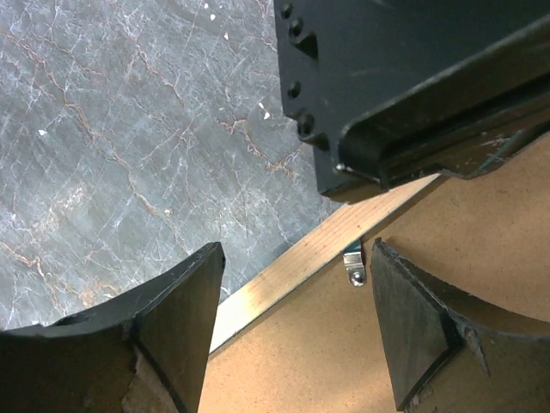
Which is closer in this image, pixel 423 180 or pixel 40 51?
pixel 423 180

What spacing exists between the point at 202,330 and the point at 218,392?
0.093 metres

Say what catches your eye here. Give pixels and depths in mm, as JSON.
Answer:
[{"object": "small metal clip", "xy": [355, 268], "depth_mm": 158}]

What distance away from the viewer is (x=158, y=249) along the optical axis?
0.207 meters

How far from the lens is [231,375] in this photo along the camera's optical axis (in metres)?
0.188

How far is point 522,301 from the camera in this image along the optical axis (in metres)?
0.137

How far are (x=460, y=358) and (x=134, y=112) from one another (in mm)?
202

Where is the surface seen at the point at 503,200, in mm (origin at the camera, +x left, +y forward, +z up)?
(-87, 136, 2)

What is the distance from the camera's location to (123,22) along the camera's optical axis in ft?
0.704

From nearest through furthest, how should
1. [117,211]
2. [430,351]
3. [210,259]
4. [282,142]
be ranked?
[430,351] → [210,259] → [282,142] → [117,211]

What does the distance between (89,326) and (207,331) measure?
58 millimetres

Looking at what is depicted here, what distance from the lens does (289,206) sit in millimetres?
178

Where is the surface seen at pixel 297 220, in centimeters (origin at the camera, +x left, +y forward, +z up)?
(-1.1, 17.6, -0.7)

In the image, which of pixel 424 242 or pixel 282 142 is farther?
pixel 282 142

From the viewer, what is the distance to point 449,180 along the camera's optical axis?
143 mm

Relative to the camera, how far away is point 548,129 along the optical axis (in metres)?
0.095

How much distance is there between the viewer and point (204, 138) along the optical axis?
19.5 cm

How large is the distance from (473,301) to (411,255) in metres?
0.068
